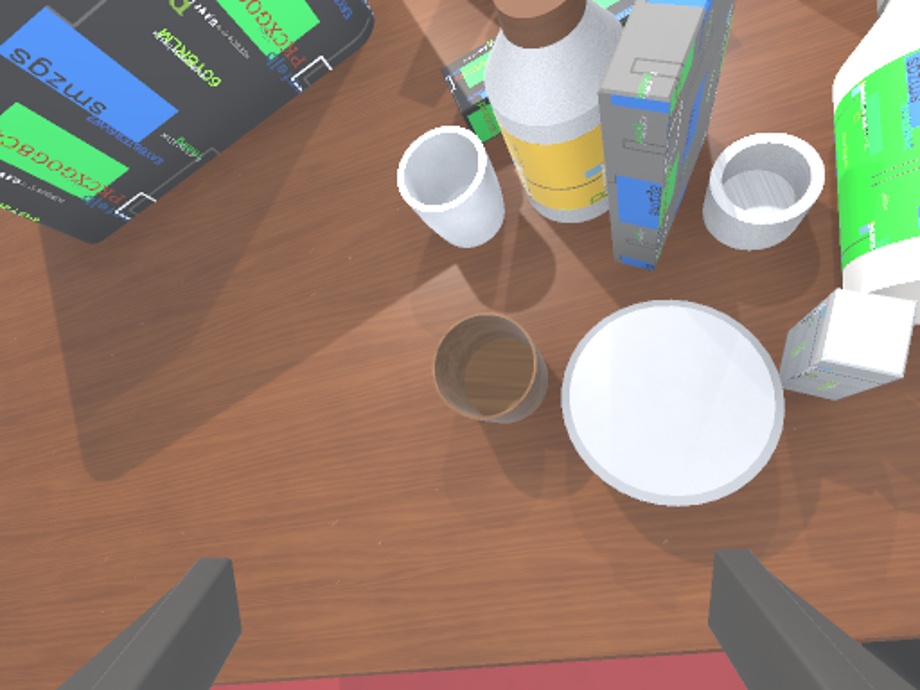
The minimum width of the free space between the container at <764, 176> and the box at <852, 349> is 0.04 meters.
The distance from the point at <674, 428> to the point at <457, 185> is 0.18 meters.
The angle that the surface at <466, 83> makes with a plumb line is 90 degrees.
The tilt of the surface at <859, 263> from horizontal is 76 degrees.
